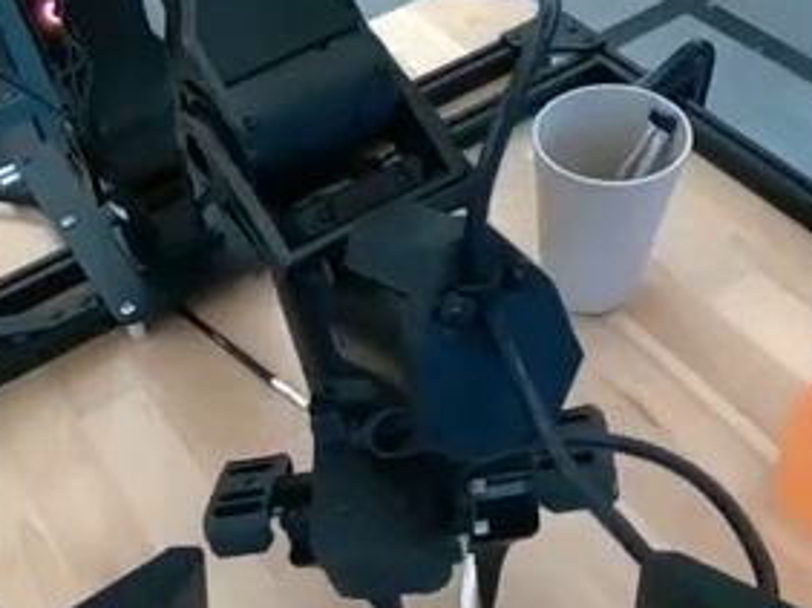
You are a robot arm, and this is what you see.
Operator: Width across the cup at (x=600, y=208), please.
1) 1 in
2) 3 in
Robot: 2)
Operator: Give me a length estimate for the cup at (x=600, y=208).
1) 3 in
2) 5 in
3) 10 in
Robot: 2)
